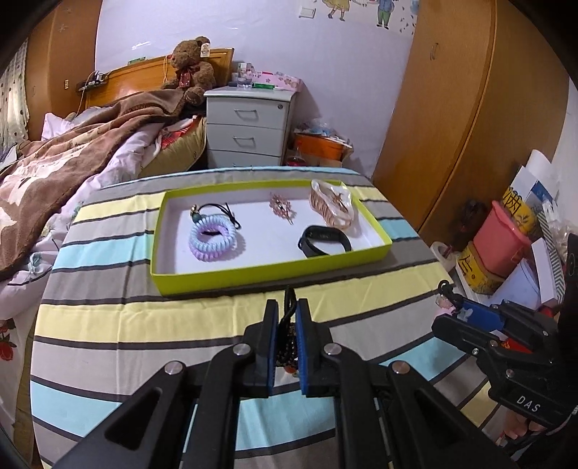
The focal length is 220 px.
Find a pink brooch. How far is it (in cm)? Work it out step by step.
Pixel: (282, 207)
Edge pixels: (269, 199), (294, 215)
Size in the image = sqrt((294 - 269)^2 + (215 - 199)^2) = 30 px
Actual size ≈ 4.5 cm
Depth = focal length * actual size / size in the image = 220 * 4.5 / 30 = 33.0 cm
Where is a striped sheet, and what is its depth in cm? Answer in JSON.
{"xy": [108, 325], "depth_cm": 16.2}
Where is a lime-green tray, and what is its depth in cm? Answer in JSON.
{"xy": [253, 276], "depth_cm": 21.6}
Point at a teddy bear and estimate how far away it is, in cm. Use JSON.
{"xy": [188, 69], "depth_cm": 80.0}
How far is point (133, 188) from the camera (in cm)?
32.2
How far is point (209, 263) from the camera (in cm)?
23.6
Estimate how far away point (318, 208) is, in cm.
32.2
